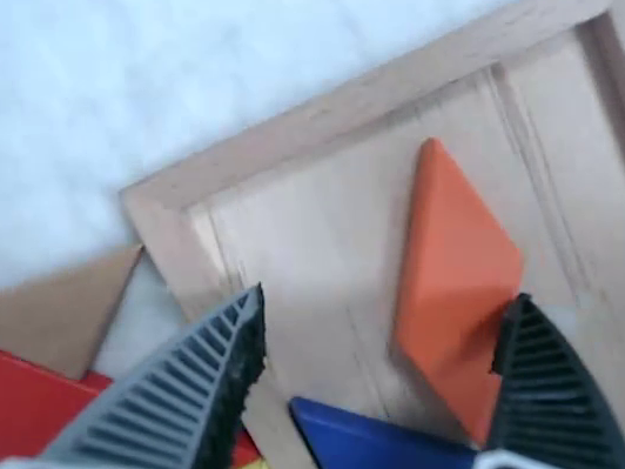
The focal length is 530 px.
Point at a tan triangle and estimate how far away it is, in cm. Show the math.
Pixel: (48, 309)
Opposite edges: (37, 278), (74, 379)
Size in pixels = √((74 − 37)² + (379 − 278)²) = 108 px
Physical size ≈ 2.5 cm
Distance = focal length × physical size / size in pixels = 530 × 2.5 / 108 = 12.3 cm
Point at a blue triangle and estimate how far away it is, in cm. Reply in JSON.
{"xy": [370, 446], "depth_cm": 13.1}
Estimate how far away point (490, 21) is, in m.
0.118
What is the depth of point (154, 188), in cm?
12.1
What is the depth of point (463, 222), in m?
0.125
